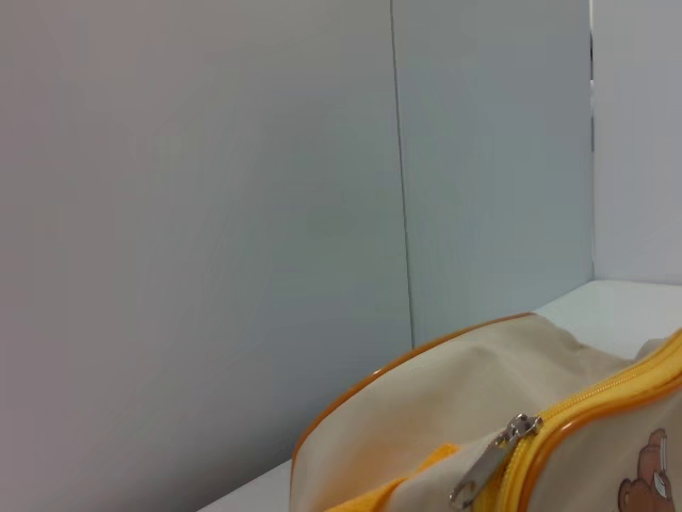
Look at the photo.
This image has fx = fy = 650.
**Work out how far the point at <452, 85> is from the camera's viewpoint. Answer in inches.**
Roughly 25.3 inches

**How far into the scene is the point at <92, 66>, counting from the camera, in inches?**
Roughly 15.1 inches

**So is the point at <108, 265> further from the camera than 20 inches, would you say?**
No

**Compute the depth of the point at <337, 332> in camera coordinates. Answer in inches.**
Roughly 21.8 inches

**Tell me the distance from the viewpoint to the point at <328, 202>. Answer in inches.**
Roughly 20.9 inches

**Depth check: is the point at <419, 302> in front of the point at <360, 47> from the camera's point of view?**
No

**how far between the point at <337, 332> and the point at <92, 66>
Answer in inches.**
Roughly 11.2 inches

